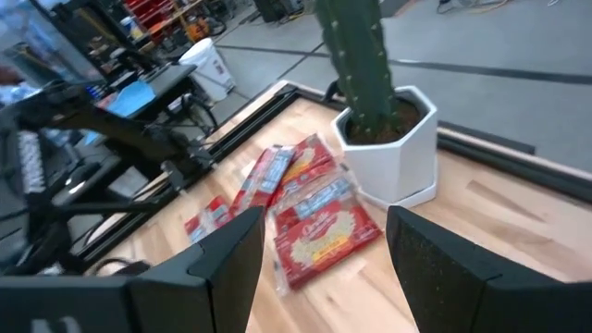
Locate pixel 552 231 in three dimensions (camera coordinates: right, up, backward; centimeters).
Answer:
(29.6, -7.3, -34.8)

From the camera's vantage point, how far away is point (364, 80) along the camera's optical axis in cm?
34.0

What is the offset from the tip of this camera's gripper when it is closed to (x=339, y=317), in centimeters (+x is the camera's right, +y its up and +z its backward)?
(4.0, -17.3, -27.9)

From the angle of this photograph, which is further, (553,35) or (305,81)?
(305,81)

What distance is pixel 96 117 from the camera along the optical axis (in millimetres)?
538

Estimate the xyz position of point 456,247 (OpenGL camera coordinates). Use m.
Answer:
(0.038, -0.019, -0.073)

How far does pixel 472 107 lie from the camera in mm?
1806

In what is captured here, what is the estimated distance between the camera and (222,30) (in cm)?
596.4

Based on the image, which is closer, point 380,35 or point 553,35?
point 380,35

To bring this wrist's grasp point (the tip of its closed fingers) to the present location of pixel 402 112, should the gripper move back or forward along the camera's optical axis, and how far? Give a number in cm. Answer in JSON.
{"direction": "forward", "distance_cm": 30.2}

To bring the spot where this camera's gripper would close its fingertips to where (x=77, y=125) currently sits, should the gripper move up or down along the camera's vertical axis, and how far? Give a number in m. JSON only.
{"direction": "up", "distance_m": 0.093}

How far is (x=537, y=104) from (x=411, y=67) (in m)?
1.015

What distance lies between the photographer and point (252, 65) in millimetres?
4016

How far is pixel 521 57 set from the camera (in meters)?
1.921

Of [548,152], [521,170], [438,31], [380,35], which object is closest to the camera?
[380,35]

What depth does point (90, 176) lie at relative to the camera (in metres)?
1.050

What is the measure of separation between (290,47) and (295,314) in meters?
3.754

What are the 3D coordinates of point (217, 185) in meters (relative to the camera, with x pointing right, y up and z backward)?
(-0.203, -0.040, -0.745)

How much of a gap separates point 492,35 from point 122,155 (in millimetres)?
2568

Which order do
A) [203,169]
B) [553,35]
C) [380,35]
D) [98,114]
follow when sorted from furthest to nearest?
1. [553,35]
2. [203,169]
3. [98,114]
4. [380,35]

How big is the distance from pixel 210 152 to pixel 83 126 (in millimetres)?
359

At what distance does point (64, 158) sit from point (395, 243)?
1.539 metres

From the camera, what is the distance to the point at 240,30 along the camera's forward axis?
5.613 meters

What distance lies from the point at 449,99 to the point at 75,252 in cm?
206.8

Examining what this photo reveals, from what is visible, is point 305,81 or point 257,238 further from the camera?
point 305,81

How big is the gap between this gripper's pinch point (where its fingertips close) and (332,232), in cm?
36.8

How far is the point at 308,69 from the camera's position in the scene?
311.2 centimetres
